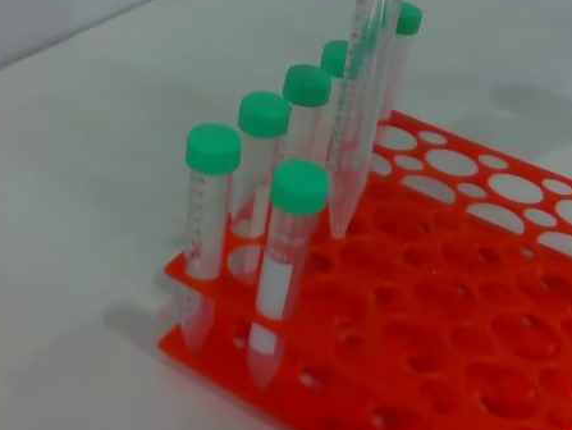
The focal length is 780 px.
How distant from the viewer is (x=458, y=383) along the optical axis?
0.952 ft

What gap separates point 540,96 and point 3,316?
1.450 ft

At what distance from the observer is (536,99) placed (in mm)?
607

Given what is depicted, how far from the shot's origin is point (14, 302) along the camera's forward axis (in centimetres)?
34.3

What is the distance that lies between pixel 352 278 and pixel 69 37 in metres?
0.349

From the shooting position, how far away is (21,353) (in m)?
0.320

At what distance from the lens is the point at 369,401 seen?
0.322m

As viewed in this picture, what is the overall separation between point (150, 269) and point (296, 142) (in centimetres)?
9.8

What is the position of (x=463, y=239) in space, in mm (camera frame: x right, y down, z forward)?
(82, 12, 368)

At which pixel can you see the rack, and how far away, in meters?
(484, 334), 0.318 meters

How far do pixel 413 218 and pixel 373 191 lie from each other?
2.4 centimetres

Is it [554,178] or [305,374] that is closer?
[305,374]

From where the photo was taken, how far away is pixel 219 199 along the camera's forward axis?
0.924ft

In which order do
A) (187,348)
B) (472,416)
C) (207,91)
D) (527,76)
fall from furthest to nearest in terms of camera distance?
(527,76), (207,91), (187,348), (472,416)

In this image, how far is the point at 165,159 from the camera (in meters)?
0.454

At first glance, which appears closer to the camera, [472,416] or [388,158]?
[472,416]

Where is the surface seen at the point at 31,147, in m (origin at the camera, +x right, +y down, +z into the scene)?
(-0.146, -0.039, 0.440)

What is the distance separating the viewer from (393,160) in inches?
16.22
